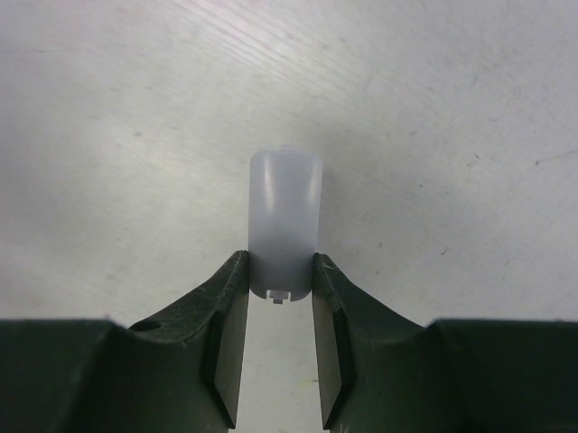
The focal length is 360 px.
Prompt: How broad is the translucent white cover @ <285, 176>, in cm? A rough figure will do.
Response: 3 cm.

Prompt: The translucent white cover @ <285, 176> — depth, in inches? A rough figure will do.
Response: 5 in.

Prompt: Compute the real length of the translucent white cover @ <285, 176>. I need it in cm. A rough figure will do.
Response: 6 cm.

